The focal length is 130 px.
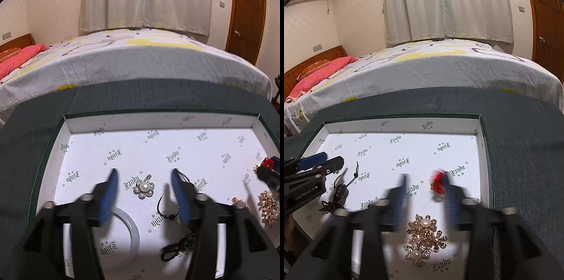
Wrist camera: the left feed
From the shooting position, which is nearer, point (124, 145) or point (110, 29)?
point (124, 145)

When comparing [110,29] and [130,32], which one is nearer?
[130,32]

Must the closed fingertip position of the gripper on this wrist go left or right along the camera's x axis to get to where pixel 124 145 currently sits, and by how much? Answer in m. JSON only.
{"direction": "left", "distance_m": 0.025}

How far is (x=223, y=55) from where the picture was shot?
32.3 cm

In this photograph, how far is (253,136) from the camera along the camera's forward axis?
0.176 meters

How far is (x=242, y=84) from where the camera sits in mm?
350

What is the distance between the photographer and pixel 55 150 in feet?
0.470

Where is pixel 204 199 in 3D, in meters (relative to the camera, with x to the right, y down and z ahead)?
(0.040, 0.038, 0.071)

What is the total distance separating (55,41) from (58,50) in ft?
3.887

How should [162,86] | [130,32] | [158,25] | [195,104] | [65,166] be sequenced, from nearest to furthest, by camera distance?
[65,166] < [195,104] < [162,86] < [130,32] < [158,25]

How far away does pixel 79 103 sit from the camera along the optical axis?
26.8 centimetres

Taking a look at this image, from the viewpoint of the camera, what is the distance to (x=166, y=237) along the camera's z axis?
9.9cm

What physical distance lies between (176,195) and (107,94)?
0.870 ft

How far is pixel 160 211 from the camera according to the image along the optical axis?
118 mm

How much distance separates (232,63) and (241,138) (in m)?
0.322

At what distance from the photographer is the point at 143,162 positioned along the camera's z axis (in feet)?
0.504

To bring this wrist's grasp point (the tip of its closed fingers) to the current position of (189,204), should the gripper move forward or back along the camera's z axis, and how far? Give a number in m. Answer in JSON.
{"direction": "back", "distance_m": 0.059}

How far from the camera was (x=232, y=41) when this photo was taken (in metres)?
1.209

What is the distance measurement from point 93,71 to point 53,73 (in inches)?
5.68

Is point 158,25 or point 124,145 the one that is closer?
point 124,145

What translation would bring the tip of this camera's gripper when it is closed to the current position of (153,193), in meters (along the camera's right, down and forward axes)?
(0.009, 0.022, -0.001)

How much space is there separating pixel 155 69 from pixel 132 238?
1.246 feet

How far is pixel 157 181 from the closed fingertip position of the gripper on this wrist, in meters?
0.019

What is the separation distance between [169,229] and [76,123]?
0.577 ft

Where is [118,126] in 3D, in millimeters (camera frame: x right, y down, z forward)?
(-30, -19, 182)

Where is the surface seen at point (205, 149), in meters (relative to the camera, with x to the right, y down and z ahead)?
(0.088, 0.013, 0.163)

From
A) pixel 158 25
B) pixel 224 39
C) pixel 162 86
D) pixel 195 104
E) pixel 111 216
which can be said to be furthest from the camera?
pixel 224 39
